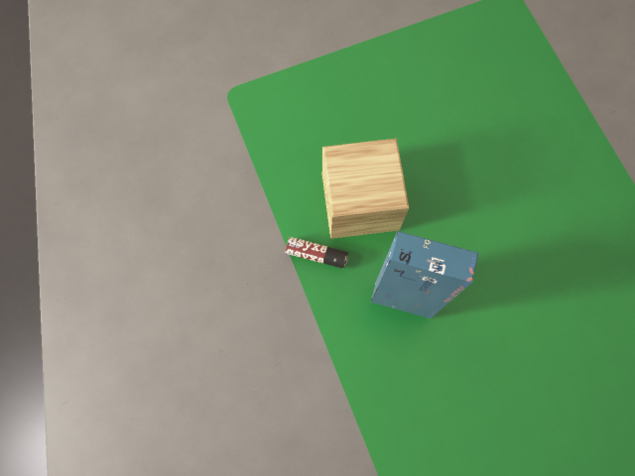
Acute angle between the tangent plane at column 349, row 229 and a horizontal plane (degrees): 90
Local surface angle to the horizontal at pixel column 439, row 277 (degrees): 89
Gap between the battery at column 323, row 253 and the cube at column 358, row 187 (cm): 0.9
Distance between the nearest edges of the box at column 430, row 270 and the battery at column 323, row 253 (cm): 2.7
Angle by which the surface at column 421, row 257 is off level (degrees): 0
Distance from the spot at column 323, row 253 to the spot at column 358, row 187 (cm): 6.4
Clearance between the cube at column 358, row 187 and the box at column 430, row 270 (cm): 4.0
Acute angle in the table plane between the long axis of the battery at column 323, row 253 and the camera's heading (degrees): 74
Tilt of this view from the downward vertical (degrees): 17
